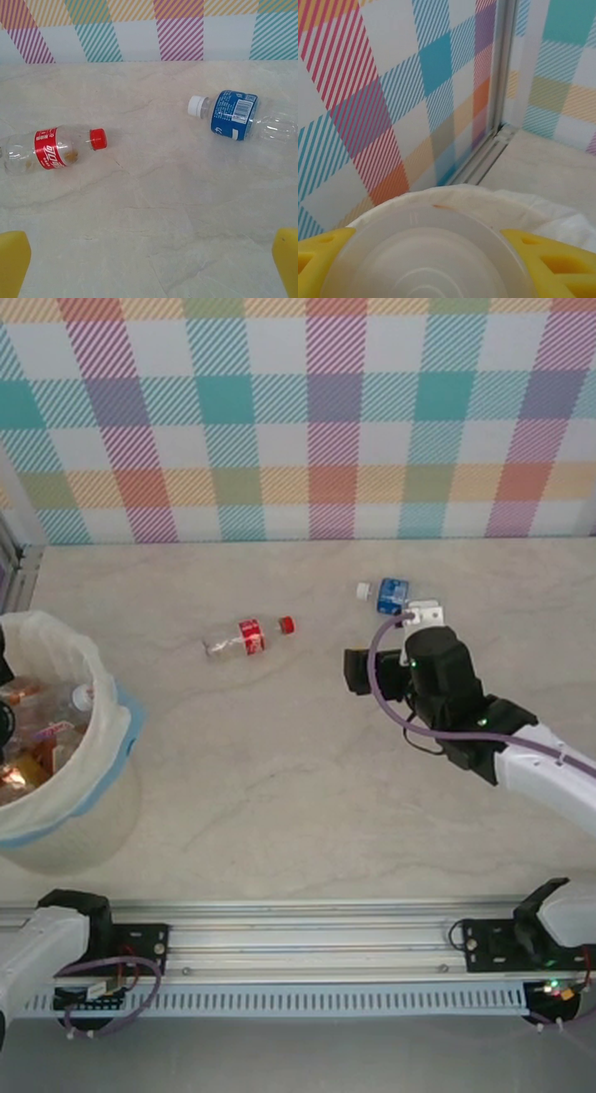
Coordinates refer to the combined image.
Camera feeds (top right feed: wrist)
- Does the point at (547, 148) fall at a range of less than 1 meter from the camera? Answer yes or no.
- Yes.
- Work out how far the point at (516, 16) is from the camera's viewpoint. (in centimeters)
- Approximately 55.4 centimeters.
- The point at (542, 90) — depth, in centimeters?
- Approximately 63.6 centimeters.
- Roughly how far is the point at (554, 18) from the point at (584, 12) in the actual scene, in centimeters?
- Approximately 5.4 centimeters.
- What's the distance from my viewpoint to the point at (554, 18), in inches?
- Approximately 20.5 inches.
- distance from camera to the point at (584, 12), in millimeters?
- Approximately 489 millimeters.
